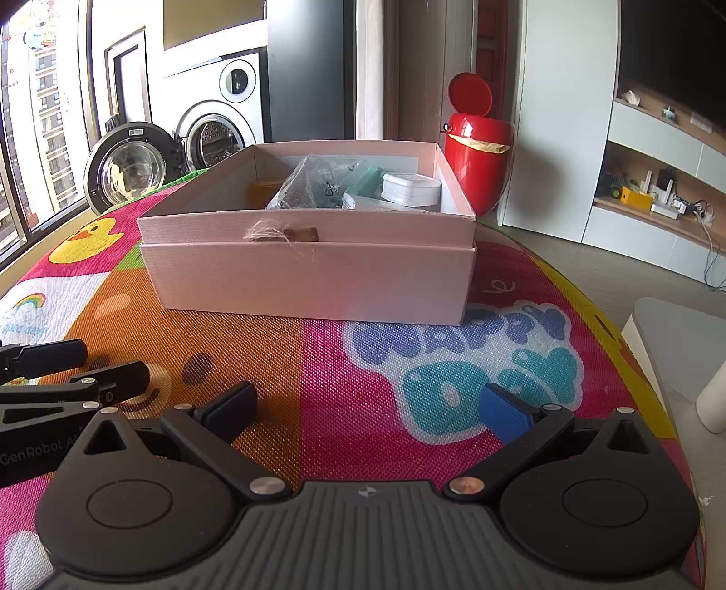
(1) distance point x=529, y=131 and point x=143, y=430
(Unit: centimetres) No need to be exact.
Solution: 163 cm
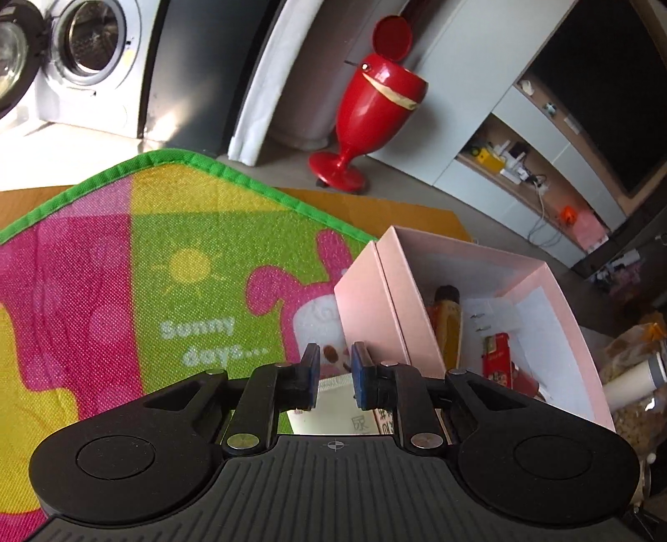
(2) distance point x=124, y=279 and point x=396, y=137
(Unit: centimetres) No need to be exact.
Solution: 152 cm
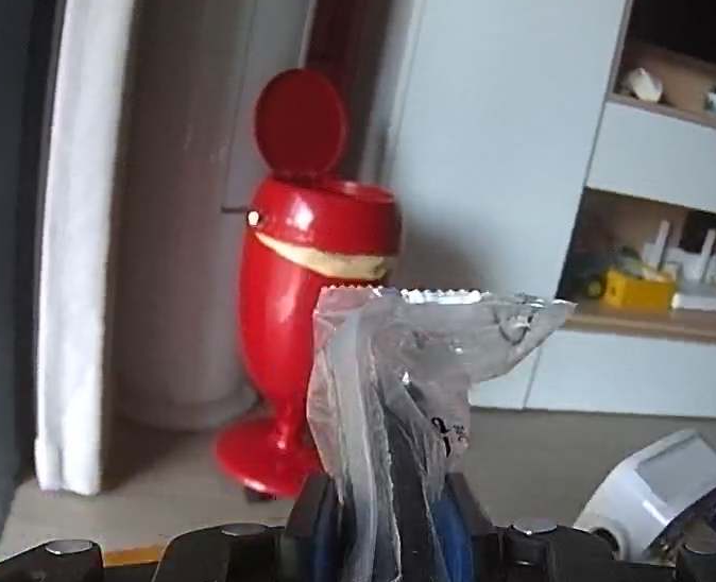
(3) distance point x=41, y=181 and point x=23, y=104
(Unit: centimetres) No need to be exact.
Solution: 12 cm
